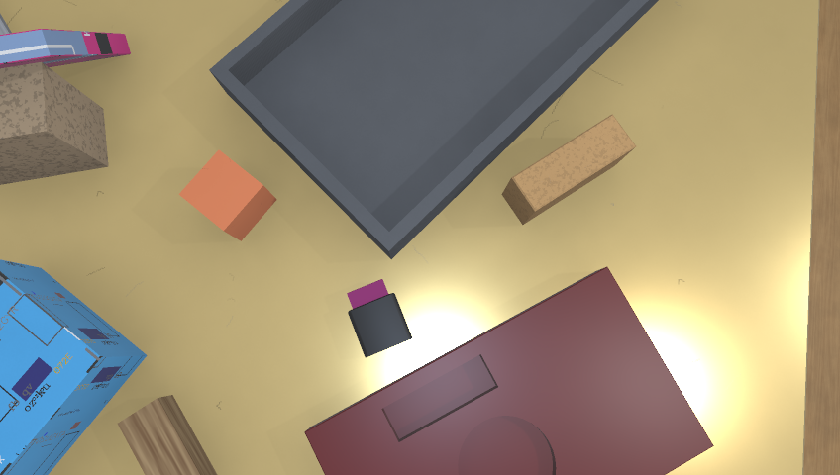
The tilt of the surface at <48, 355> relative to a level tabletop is 0°.
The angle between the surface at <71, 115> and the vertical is 0°.
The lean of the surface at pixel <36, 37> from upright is 62°.
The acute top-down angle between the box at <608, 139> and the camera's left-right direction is 33°.
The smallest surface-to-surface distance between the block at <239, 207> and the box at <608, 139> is 135 millimeters.
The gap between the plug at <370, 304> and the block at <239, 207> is 70 millimeters.
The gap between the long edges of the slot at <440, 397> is 19 millimeters.
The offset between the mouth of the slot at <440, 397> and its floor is 11 millimeters.
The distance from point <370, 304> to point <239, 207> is 89 millimeters.
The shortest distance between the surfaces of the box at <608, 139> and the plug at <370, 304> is 86 millimeters.
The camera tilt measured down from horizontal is 80°.
